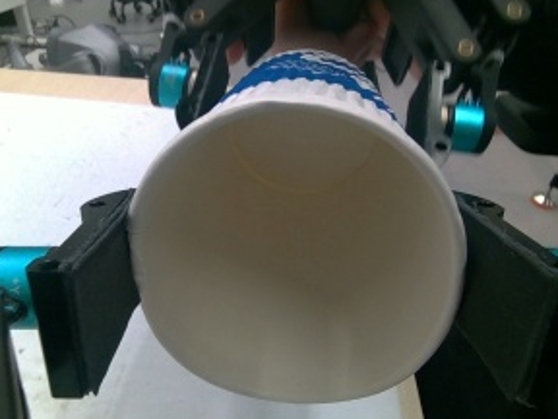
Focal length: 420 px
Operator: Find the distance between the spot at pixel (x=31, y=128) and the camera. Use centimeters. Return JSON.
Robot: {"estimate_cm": 39.8}
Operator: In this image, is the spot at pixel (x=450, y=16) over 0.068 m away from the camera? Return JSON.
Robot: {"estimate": true}
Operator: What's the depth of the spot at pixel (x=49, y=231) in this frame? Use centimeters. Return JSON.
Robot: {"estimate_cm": 28.6}
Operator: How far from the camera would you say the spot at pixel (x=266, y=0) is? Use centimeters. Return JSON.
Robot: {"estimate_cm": 15.8}
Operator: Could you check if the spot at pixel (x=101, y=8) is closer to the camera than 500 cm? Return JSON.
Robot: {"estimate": true}
